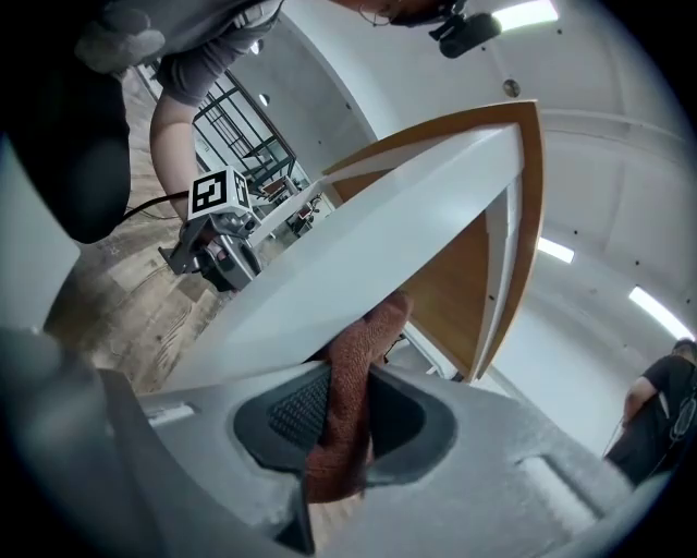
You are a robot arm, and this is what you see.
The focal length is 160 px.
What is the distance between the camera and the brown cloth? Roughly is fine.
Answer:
Approximately 3 inches.
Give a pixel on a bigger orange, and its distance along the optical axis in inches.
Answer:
I'd need a view that shows the bigger orange, and this one doesn't.
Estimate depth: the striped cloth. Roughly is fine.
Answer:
I can't find the striped cloth in this picture.
